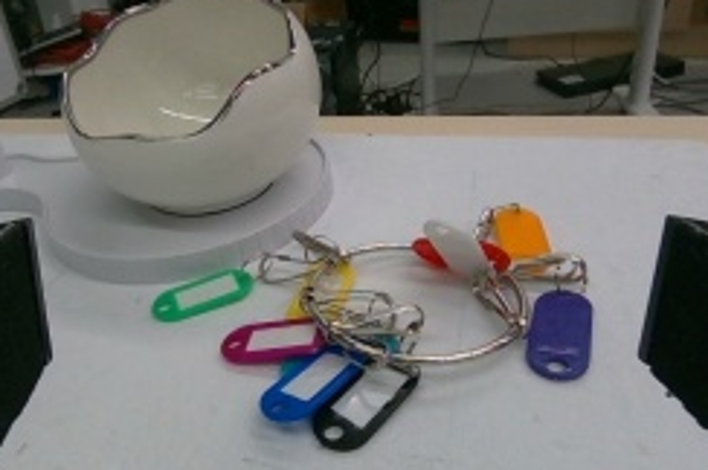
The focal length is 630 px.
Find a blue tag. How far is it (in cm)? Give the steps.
Location: (558, 335)
Opposite edges: (529, 335), (590, 335)
Span in the image = 590 − 529 = 61 px
Physical span ≈ 2.1 cm
Depth = focal length × physical span / span in the image = 630 × 2.1 / 61 = 21.7 cm
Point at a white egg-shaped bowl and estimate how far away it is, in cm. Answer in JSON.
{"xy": [192, 88], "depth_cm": 37.8}
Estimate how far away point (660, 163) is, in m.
0.34
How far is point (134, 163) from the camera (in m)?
0.29
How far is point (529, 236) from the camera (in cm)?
28.6
